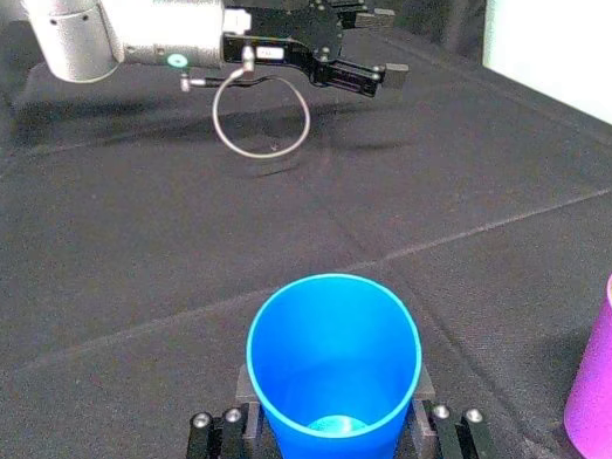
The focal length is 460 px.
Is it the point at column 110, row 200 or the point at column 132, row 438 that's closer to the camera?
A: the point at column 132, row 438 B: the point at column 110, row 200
A
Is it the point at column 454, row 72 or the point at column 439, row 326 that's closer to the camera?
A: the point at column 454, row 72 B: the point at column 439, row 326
B
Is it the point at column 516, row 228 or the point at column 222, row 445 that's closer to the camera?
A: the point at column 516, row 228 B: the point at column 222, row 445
B
